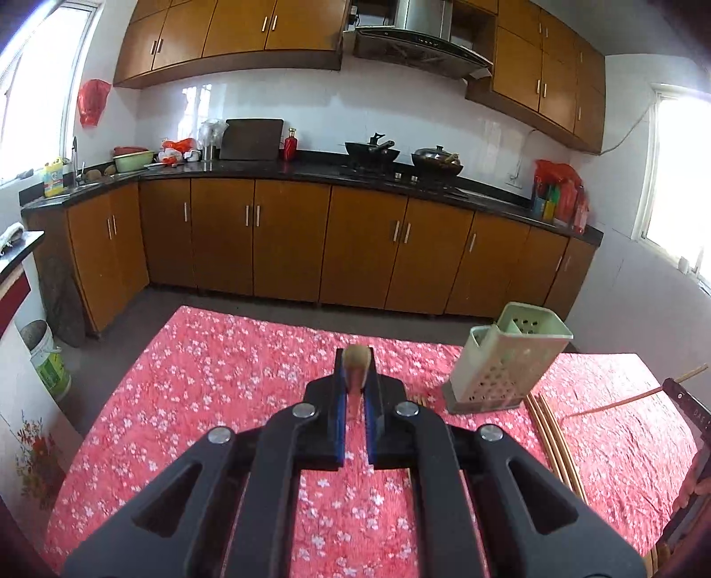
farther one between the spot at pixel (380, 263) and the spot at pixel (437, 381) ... the spot at pixel (380, 263)
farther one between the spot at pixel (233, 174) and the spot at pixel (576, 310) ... the spot at pixel (576, 310)
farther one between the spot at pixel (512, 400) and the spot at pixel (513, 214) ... the spot at pixel (513, 214)
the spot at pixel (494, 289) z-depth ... 5.1 feet
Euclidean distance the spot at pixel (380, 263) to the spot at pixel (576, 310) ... 5.3 feet
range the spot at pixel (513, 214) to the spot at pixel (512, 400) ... 4.4 feet
